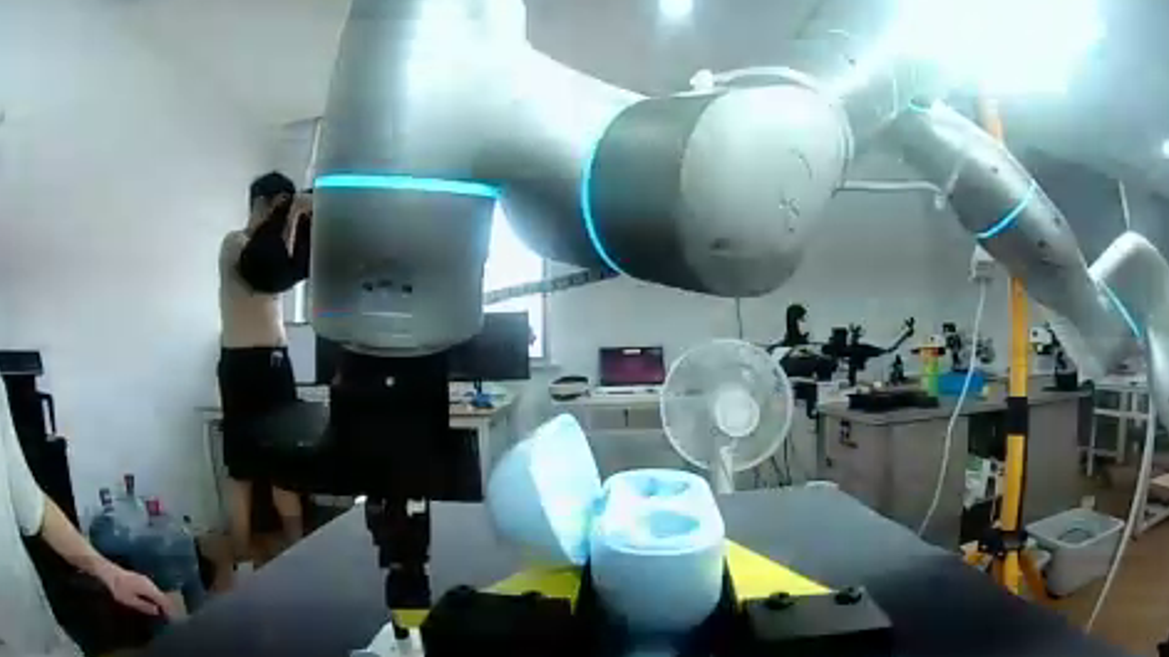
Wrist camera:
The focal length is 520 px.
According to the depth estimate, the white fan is 1143 mm from the camera.
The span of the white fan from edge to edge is 315 mm.
